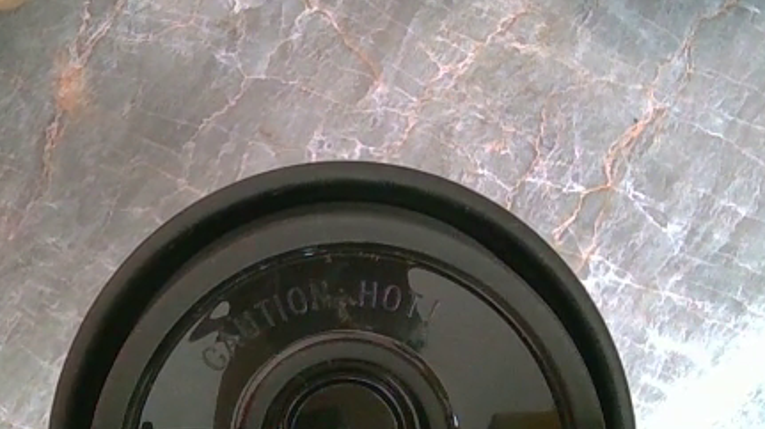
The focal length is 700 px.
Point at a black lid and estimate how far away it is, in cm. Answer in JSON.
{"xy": [345, 408], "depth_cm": 9.8}
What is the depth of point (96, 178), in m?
0.228
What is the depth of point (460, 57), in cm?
22.8
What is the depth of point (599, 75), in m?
0.226
